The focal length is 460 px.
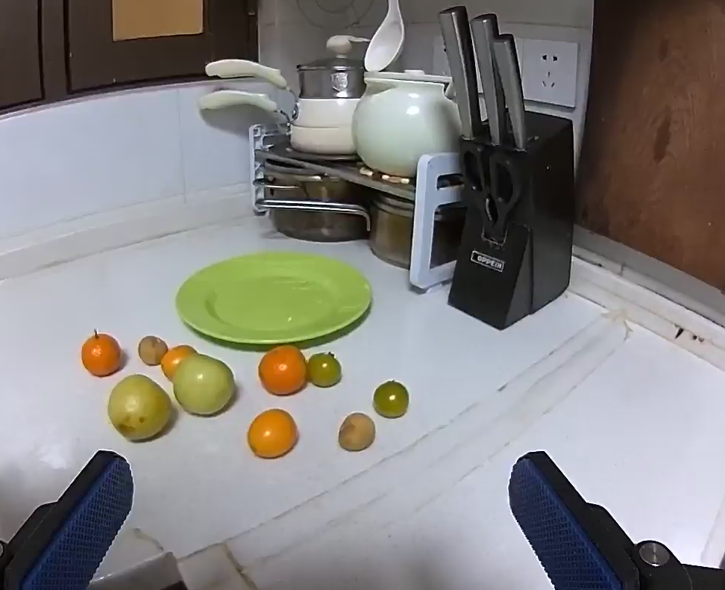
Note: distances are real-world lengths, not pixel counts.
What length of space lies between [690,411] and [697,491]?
0.115 m

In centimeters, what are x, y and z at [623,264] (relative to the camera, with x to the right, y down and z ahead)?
(34.6, -4.4, 53.9)

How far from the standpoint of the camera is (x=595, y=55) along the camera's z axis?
0.451m

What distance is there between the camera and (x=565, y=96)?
1.723 feet

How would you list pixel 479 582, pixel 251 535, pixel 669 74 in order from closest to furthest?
pixel 479 582 < pixel 251 535 < pixel 669 74

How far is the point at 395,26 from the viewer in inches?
22.93

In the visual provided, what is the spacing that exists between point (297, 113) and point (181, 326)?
15.08 inches

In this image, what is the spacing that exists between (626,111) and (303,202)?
1.497 ft

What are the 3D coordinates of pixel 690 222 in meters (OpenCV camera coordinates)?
(0.375, -0.086, 0.423)

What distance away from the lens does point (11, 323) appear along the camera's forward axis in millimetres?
446

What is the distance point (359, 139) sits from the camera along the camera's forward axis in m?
0.552

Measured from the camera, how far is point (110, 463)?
87 mm

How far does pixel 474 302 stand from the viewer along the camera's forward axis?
511 millimetres

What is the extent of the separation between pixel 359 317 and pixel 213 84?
48.9 centimetres

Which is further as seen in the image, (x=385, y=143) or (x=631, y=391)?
(x=385, y=143)

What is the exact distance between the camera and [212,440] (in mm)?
323

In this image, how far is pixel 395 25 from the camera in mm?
582

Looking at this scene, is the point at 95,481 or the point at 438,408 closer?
the point at 95,481

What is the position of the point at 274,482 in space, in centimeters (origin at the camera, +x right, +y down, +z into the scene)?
(-5.9, 12.8, 29.3)

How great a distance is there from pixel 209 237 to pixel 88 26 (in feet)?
1.410

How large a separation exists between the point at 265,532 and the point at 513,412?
227 millimetres

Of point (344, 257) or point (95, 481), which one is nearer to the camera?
point (95, 481)

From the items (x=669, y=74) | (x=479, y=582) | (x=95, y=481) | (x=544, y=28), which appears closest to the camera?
(x=95, y=481)
